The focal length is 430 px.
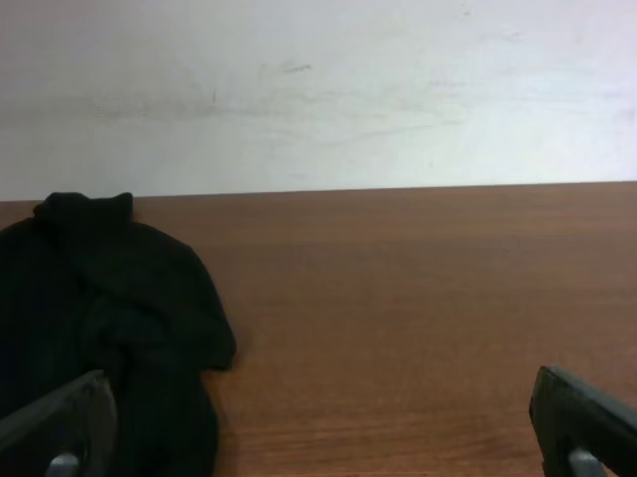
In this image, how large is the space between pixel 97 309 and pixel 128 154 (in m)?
0.30

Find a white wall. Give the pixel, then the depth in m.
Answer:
(325, 93), 0.559 m

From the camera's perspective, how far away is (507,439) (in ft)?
0.89

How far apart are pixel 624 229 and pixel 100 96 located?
672 millimetres

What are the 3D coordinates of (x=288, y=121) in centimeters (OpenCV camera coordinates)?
(-4.0, -15.7, 57.9)

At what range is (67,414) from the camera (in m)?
0.08

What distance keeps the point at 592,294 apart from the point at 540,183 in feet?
0.89

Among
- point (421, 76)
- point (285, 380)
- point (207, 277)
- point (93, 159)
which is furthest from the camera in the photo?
point (93, 159)

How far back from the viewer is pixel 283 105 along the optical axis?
567mm

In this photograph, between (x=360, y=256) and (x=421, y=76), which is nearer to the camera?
(x=360, y=256)

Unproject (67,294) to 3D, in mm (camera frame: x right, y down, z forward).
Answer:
(-230, 51, 395)

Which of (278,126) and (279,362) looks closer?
(279,362)

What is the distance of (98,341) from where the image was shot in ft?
1.09

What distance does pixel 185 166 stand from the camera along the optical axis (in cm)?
61.1

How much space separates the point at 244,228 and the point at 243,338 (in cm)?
19.5

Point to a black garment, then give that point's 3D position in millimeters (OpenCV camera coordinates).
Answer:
[60, 333], at (-207, 76, 347)

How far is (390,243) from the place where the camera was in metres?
0.49

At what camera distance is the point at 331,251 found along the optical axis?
478 millimetres

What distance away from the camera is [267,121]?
0.58m
